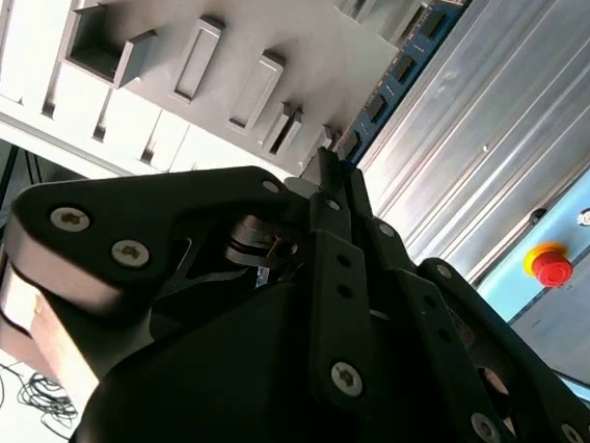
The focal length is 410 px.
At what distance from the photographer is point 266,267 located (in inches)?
4.55

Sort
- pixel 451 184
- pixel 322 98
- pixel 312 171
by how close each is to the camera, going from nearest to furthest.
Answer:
pixel 312 171, pixel 322 98, pixel 451 184

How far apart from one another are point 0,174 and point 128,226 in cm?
146.4

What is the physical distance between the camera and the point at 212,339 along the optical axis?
0.231ft

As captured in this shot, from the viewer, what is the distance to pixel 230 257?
11.1 centimetres

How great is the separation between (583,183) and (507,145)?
0.063 m

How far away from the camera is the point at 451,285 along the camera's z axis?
0.118 m

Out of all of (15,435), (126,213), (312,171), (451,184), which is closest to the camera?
(126,213)

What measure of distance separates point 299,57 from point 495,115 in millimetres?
159

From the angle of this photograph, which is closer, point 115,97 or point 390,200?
point 115,97

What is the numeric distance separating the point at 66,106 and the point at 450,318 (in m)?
0.324

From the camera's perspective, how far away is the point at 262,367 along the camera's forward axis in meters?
0.070

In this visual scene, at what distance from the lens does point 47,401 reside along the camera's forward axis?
163.4 centimetres

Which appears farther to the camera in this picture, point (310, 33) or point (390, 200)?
point (390, 200)

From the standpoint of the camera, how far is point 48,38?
288 millimetres

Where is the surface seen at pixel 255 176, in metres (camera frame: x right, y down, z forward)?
(-0.011, -0.013, 0.117)

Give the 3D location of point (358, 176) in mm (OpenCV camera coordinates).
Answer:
(24, -17, 156)

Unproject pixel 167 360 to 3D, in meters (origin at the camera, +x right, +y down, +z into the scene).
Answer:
(-0.019, 0.021, 0.064)

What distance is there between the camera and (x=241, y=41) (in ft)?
0.920

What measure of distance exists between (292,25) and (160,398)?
0.269m

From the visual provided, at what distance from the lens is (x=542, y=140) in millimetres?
324

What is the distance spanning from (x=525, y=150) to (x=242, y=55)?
23.6 cm
